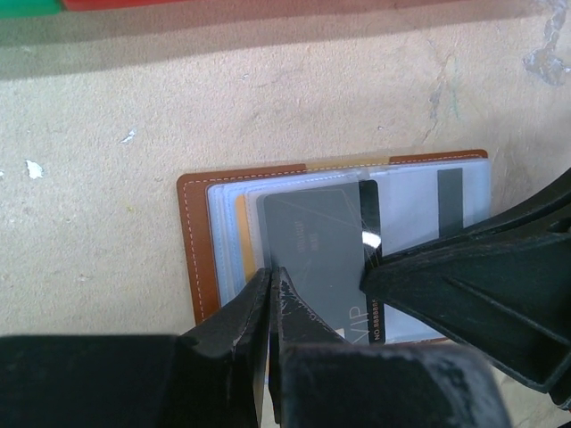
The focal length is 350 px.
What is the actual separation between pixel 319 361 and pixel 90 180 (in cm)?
13.9

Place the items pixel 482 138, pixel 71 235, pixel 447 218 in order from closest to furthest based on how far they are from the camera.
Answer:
1. pixel 71 235
2. pixel 447 218
3. pixel 482 138

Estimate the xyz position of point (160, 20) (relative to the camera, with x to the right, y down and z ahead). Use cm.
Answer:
(-5.3, -8.1, 14.0)

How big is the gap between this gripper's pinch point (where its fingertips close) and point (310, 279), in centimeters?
2.2

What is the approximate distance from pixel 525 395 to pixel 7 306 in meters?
0.30

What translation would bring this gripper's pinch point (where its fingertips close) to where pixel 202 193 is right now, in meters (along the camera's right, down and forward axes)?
(-0.030, -0.035, 0.004)

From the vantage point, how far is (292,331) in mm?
80

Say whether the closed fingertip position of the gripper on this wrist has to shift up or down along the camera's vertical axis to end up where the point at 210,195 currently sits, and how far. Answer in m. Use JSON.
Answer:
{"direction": "up", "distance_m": 0.034}

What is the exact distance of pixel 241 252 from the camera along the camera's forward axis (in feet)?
0.50

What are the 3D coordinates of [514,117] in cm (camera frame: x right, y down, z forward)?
(13.1, -5.8, 20.1)

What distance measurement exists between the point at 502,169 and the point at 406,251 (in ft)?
0.30

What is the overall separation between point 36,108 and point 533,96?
25.4cm

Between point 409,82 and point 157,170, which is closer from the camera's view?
point 157,170

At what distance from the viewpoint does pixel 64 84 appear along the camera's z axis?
0.13 metres

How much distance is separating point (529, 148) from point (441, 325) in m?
0.13

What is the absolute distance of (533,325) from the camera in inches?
5.34

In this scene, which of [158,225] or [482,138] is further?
[482,138]

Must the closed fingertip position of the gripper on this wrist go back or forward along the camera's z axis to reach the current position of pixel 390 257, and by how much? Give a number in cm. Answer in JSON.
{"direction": "forward", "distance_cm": 2.0}

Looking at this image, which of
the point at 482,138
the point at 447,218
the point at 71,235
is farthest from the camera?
the point at 482,138

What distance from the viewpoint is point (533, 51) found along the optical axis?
200mm

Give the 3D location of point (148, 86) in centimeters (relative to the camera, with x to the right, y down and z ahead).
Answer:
(-5.8, -5.4, 14.2)

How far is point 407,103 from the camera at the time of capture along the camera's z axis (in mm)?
179

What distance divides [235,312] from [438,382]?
6.9 cm

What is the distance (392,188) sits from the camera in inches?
6.49

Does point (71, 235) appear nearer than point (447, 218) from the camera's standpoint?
Yes

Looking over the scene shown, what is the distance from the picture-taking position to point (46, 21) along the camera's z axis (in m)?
0.13

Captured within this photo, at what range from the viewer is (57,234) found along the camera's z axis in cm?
13.8
